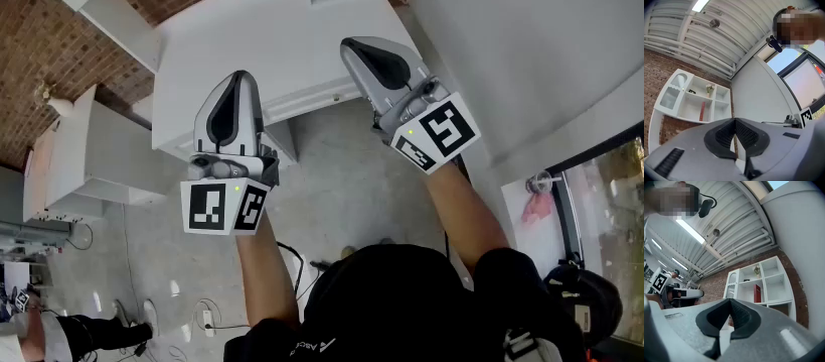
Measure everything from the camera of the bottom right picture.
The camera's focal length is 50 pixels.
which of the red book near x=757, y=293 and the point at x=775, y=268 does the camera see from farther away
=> The point at x=775, y=268
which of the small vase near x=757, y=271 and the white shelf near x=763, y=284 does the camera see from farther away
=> The small vase
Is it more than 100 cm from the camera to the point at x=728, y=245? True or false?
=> True
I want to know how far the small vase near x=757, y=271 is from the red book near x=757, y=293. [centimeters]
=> Roughly 35.5 cm
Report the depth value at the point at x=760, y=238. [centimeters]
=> Roughly 103.6 cm
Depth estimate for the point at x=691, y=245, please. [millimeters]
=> Roughly 1733 mm
